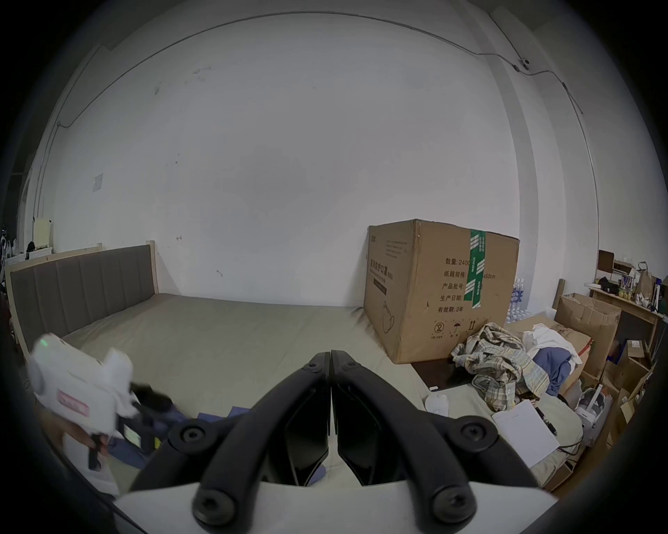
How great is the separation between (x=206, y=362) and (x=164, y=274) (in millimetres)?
1038

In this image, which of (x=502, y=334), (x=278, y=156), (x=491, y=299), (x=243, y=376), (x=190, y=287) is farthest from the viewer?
(x=190, y=287)

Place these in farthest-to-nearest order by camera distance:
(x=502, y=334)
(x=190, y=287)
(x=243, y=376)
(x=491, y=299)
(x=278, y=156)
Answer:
1. (x=190, y=287)
2. (x=278, y=156)
3. (x=491, y=299)
4. (x=502, y=334)
5. (x=243, y=376)

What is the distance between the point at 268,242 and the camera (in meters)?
1.127

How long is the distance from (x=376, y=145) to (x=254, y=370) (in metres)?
1.309

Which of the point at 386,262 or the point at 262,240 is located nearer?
the point at 386,262

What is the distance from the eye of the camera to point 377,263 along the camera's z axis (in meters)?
0.963

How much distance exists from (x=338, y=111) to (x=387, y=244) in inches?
37.01

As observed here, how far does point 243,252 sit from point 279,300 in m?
0.373

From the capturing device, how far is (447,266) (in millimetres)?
580

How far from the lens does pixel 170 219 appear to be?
105.1cm

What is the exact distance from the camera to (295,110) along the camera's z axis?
99.2 cm

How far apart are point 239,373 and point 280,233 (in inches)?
31.94

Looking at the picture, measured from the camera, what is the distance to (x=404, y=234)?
0.639 meters

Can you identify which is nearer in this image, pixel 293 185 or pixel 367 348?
pixel 367 348

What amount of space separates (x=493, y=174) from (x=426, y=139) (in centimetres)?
65.1

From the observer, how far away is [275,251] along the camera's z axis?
1.139 metres

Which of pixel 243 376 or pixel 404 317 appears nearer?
pixel 243 376

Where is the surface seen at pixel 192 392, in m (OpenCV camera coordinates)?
(-0.390, 0.344, 0.380)

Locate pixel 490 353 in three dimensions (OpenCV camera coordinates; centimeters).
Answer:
(50.0, 27.3, 46.3)

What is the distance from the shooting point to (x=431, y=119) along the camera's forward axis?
40.53 inches

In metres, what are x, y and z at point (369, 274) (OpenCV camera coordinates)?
(0.201, 0.039, 1.117)

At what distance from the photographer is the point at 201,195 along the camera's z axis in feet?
3.439
